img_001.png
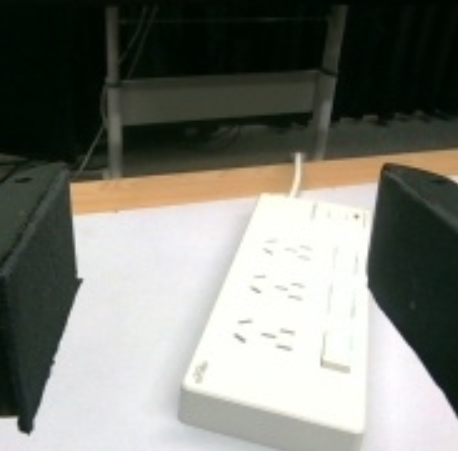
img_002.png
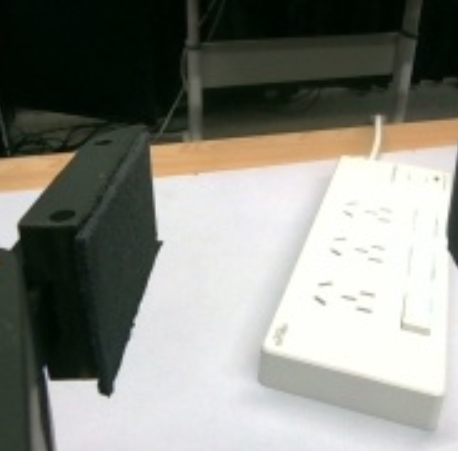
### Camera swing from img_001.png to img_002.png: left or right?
left

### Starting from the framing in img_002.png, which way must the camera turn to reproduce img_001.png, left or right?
right

